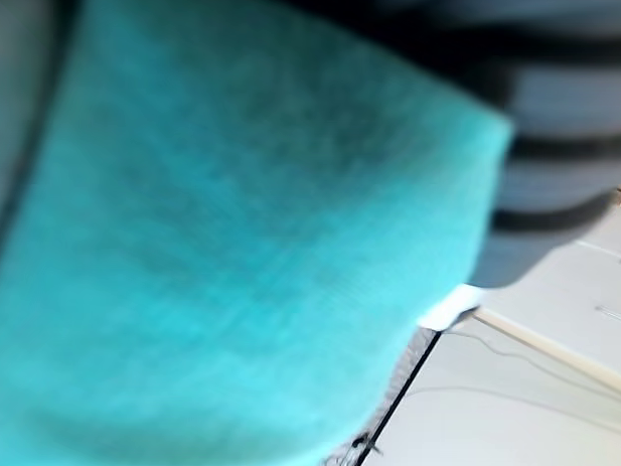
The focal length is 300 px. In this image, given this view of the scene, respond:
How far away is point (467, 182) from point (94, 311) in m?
0.075

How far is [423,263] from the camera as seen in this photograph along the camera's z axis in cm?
6.3

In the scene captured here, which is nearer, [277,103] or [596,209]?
[277,103]

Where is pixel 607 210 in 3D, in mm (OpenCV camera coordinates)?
(72, -5, 72)

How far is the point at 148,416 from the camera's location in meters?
0.056

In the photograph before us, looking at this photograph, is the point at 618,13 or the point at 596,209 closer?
the point at 618,13

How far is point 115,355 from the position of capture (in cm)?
5.6

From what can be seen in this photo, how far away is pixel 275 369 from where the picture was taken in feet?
0.199

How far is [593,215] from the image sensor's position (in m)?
0.072

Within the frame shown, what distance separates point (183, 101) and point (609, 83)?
0.069 m

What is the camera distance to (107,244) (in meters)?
0.048

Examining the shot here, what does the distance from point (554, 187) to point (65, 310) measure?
3.86 inches

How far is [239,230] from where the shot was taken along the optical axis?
49 millimetres

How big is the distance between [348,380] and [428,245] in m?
0.033

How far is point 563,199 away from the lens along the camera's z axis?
0.066 metres

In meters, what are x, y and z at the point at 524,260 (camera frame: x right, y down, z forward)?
(0.059, 0.008, 0.083)

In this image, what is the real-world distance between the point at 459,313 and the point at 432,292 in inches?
6.38

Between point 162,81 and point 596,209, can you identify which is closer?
point 162,81

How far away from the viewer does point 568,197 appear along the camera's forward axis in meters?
0.066

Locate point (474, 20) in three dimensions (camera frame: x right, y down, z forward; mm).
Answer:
(26, -33, 48)

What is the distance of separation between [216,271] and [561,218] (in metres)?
0.079
